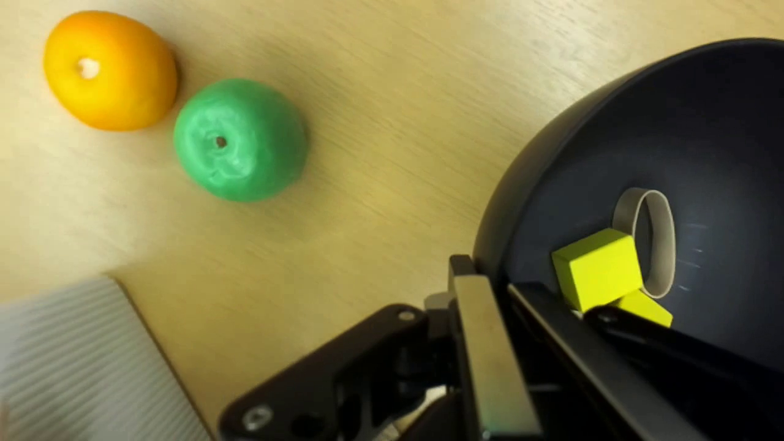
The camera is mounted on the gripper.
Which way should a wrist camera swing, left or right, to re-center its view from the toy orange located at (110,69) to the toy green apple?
Right.

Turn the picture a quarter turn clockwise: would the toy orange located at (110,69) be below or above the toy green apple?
Above.

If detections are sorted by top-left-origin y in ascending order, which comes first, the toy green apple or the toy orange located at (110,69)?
The toy orange.

